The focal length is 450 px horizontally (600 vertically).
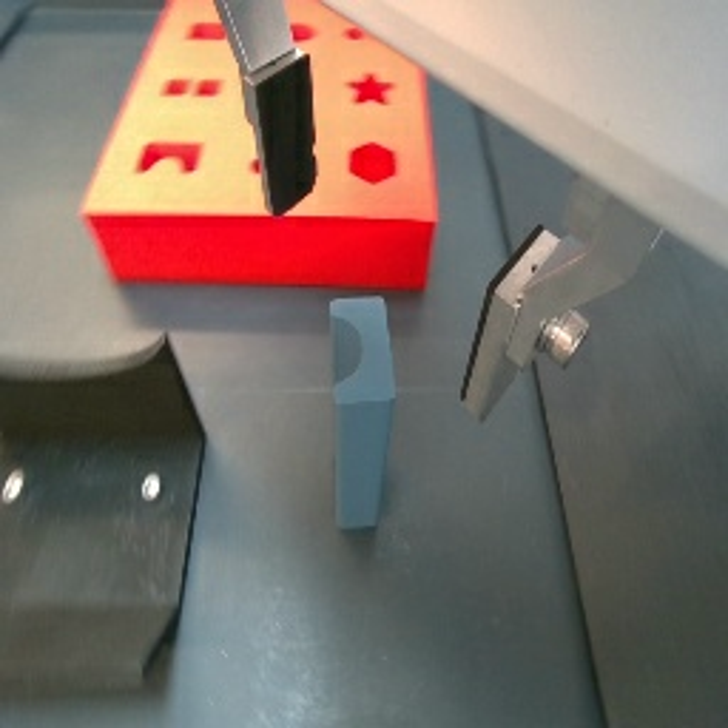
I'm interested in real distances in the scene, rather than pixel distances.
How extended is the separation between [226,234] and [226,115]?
0.08 m

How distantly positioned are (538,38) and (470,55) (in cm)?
1.1

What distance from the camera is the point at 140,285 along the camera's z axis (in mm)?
321

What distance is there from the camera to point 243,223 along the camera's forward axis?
28.6 centimetres

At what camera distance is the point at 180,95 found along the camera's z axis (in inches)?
13.61

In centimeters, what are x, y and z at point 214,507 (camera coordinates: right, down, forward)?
(-7.9, 6.1, 24.9)

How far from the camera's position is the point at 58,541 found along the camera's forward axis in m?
0.23

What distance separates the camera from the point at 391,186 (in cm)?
29.7

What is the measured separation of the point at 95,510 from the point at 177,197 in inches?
5.96

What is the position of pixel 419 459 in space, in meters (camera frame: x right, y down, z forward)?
(0.038, 0.043, 0.265)

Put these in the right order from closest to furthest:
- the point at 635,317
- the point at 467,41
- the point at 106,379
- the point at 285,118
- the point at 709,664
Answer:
the point at 467,41, the point at 285,118, the point at 709,664, the point at 106,379, the point at 635,317

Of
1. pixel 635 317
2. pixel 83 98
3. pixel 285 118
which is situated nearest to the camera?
pixel 285 118

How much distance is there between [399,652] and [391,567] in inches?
1.24

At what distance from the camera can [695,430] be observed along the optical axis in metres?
0.21

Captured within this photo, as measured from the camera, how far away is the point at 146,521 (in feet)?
0.78

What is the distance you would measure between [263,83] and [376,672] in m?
0.20

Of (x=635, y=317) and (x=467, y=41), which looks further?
(x=635, y=317)

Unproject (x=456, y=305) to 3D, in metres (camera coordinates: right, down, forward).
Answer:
(0.072, -0.031, 0.318)

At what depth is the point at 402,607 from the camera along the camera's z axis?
0.23 meters

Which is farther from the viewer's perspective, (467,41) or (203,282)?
(203,282)

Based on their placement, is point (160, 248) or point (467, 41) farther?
point (160, 248)

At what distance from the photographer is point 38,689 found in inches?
8.20

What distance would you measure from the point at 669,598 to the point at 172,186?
12.81 inches
